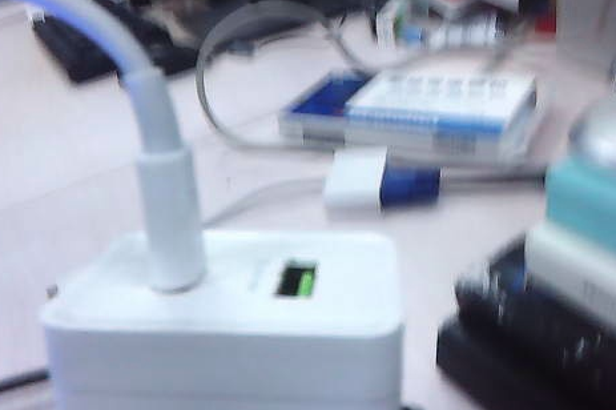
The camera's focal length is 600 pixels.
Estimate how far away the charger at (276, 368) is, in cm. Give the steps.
Physical size ≈ 4.0 cm
Opposite edges: (51, 368), (401, 368)
Apparent size = 401 - 51 = 350 px
Depth = focal length · physical size / apparent size = 600 · 4.0 / 350 = 6.9 cm
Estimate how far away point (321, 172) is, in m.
0.462
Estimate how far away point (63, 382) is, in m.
0.071
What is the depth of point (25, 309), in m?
0.383
